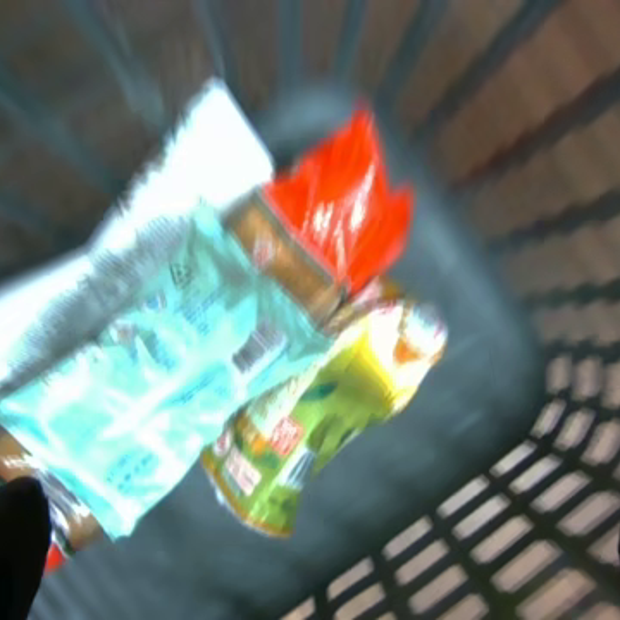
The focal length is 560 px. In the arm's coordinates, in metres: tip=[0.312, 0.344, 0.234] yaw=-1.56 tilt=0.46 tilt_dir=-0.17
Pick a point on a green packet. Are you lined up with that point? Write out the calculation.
Green packet: pixel (286, 433)
Spot straight below the gripper: (291, 385)
Gap right in the picture ≈ -0.001 m
Gap up in the picture ≈ -0.022 m
Picture right, in the arm's axes = (cos(yaw), sin(yaw)) = (cos(-1.56), sin(-1.56)) = (0.011, -1.000)
Picture up, in the arm's axes = (-sin(yaw), cos(yaw)) = (1.000, 0.011)
Move = gap right · picture right + gap up · picture up = -0.001 · (0.011, -1.000) + (-0.022) · (1.000, 0.011) = (-0.022, 0.001) m
Target = tip + move = (0.312, 0.344) + (-0.022, 0.001) = (0.290, 0.345) m
Distance to move = √((-0.022)² + 0.001²) = 0.022 m
Lined up (within 0.02 m)? 0.022 ≥ 0.02, so no
